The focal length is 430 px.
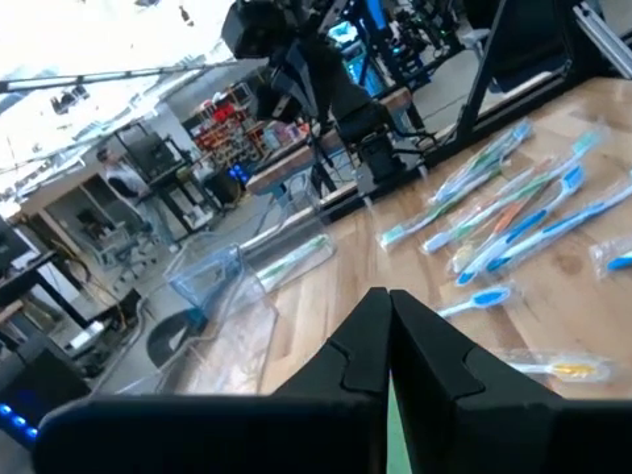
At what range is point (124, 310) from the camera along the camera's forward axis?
177.08 inches

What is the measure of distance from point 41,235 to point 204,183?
5.622ft

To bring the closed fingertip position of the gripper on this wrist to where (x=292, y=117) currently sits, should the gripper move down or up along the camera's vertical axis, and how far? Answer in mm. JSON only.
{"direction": "up", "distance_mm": 167}

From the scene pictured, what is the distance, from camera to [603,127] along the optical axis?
0.560 meters

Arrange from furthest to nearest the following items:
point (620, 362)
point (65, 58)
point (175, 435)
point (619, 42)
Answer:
point (65, 58) → point (619, 42) → point (620, 362) → point (175, 435)

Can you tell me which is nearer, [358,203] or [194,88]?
[358,203]

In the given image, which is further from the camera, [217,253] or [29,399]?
[29,399]

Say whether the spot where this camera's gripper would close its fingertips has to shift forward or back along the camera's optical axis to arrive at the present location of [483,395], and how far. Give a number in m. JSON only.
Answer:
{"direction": "back", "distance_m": 0.052}

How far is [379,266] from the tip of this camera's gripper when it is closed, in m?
0.495

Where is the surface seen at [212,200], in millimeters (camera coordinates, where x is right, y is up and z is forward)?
(-1213, 428, 5208)

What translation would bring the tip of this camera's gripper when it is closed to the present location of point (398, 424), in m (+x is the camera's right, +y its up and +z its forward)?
(0.047, -0.132, 0.231)

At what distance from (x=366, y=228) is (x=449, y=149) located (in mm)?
265

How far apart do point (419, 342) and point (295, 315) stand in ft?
1.834

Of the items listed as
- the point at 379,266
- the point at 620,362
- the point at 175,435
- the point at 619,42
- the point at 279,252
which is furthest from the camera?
the point at 279,252

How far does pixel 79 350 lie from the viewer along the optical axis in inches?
151.99

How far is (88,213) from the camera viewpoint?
193.01 inches

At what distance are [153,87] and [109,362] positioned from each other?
3036mm

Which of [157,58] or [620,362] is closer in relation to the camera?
[620,362]

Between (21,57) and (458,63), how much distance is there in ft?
13.892

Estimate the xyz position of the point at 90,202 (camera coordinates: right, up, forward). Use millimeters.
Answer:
(-2486, 385, 4948)

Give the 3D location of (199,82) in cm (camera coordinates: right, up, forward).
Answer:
(-134.9, 181.0, 513.8)

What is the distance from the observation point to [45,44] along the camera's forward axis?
4.702 m

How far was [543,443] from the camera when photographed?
3.7cm

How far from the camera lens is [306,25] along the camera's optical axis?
1.590ft

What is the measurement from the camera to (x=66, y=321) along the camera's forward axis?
4.221m

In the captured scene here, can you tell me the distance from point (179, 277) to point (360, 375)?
705 millimetres

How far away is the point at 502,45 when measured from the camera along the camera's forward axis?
782 mm
